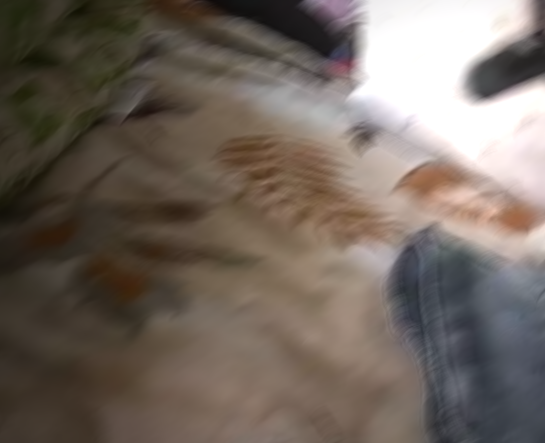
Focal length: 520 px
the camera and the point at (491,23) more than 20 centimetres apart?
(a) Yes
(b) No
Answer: (a) Yes
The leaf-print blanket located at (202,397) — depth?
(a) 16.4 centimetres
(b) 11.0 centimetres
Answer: (a) 16.4 centimetres
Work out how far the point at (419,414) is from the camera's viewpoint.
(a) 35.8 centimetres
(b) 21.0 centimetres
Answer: (b) 21.0 centimetres
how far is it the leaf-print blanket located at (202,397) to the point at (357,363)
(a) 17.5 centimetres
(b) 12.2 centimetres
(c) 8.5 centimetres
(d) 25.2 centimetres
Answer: (c) 8.5 centimetres
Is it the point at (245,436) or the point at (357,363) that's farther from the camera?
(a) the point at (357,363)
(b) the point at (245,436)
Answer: (a) the point at (357,363)
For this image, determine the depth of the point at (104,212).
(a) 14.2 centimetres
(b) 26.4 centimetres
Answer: (b) 26.4 centimetres
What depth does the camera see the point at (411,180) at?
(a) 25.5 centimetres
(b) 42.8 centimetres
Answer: (b) 42.8 centimetres
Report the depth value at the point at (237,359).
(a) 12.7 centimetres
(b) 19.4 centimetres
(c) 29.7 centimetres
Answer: (b) 19.4 centimetres
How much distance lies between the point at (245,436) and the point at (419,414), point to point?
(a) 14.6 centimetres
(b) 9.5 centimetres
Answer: (b) 9.5 centimetres
